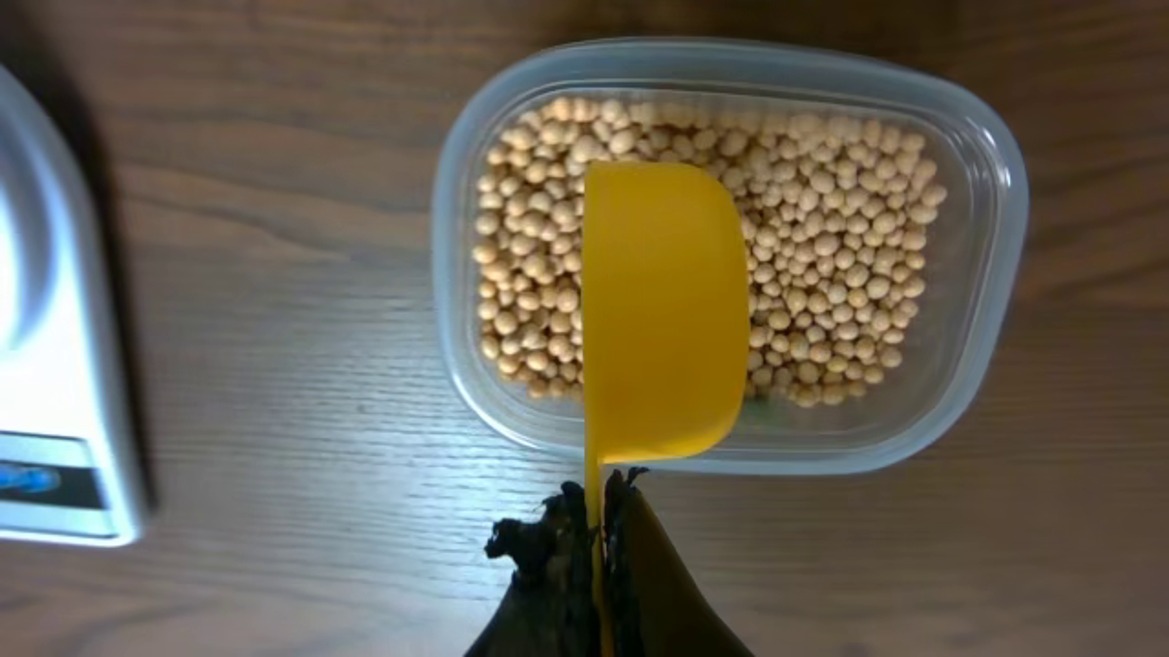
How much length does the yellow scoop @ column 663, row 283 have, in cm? 5.3 cm
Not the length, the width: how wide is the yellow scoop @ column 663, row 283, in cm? 2.9 cm
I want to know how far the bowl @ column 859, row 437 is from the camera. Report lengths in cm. 18.4 cm
